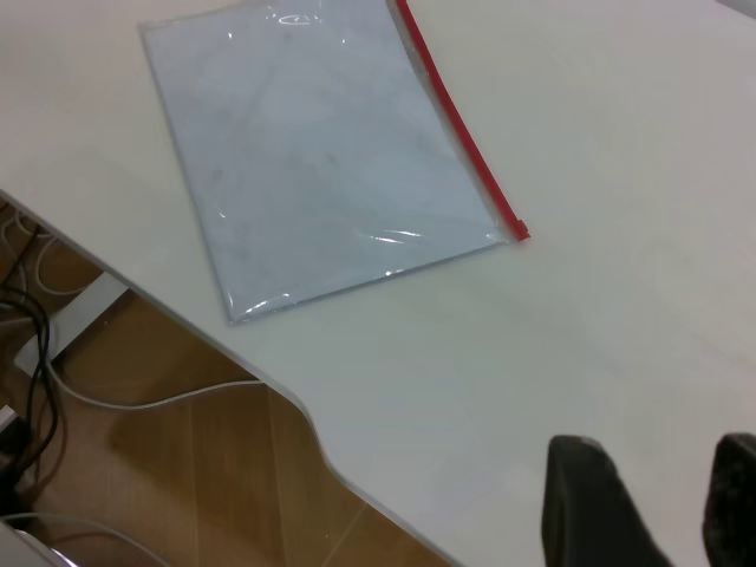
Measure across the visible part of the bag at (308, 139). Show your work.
Actual span ≈ 23.6 cm
Edge pixels: (184, 176), (450, 98)
Apparent span = √((450 − 184)² + (176 − 98)²) = 277 px
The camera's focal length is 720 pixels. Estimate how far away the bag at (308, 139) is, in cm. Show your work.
Depth = focal length × actual span ÷ apparent span = 720 × 23.6 ÷ 277 = 61.3 cm
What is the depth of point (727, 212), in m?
0.58
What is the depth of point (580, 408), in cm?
49.7
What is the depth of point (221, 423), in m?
1.40
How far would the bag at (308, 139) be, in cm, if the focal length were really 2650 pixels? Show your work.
Depth = focal length × actual span ÷ apparent span = 2650 × 23.6 ÷ 277 = 225.8 cm
